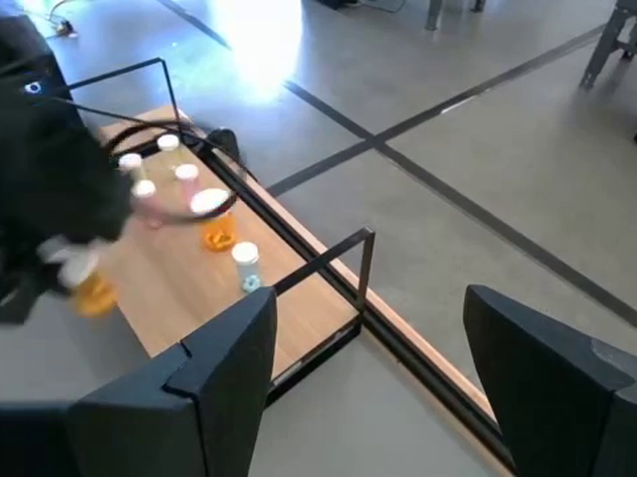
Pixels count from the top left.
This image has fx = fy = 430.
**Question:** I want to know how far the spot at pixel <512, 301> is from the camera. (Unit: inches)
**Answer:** It's 3.7in away.

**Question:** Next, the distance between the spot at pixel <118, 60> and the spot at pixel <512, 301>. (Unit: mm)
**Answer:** Estimated: 3131mm.

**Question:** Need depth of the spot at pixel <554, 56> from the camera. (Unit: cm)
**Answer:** It's about 281.2cm away.

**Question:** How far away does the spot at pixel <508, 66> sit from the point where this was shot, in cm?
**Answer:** 269.6cm, roughly.

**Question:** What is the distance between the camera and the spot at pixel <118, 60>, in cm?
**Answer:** 272.9cm from the camera.

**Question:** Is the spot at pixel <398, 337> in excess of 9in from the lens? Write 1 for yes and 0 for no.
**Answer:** 1

